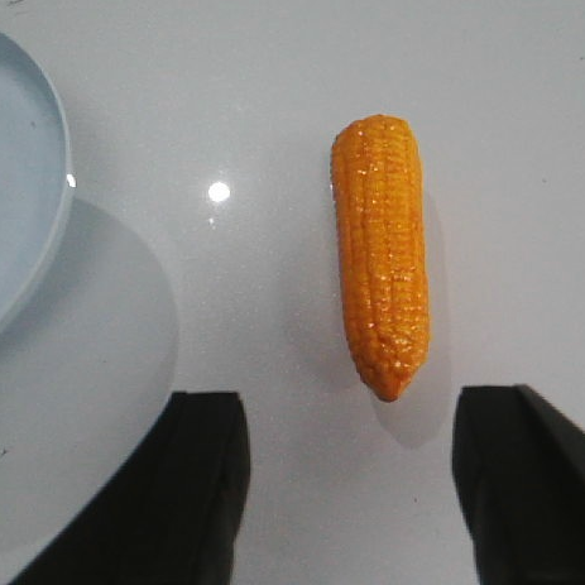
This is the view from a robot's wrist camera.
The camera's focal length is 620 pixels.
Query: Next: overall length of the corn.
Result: My estimate is 0.131 m.
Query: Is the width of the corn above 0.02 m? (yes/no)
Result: yes
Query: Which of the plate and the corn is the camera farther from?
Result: That would be the plate.
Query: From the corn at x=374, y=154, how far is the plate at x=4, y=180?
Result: Around 0.207 m.
